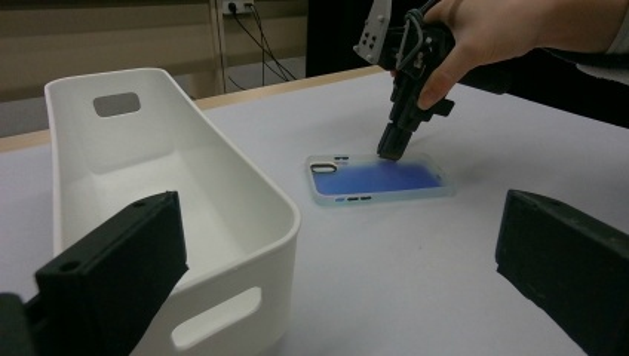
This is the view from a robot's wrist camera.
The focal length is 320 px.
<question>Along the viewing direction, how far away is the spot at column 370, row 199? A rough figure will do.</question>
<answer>Approximately 13 in.</answer>
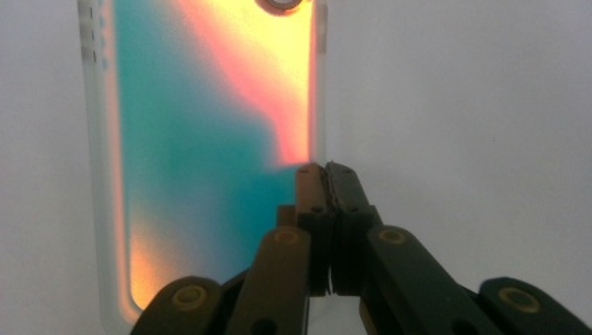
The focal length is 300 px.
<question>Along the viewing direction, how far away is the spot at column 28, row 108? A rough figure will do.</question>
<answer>Approximately 5 in.</answer>
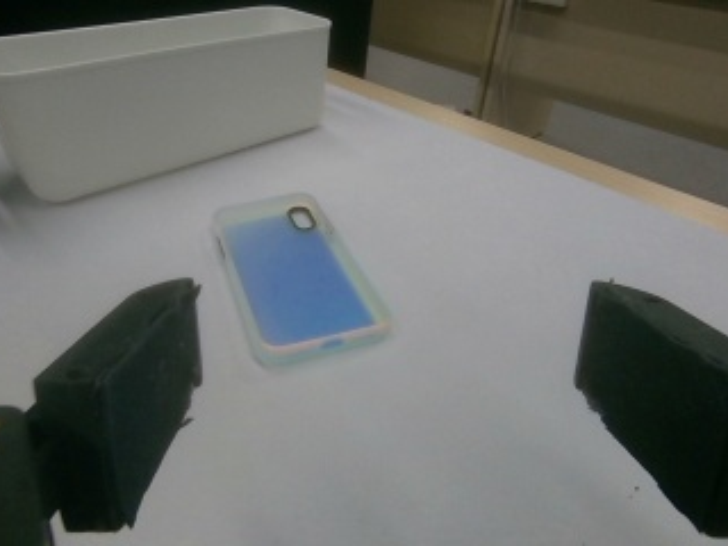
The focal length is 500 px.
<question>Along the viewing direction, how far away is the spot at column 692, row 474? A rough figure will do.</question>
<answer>Approximately 3 in.</answer>
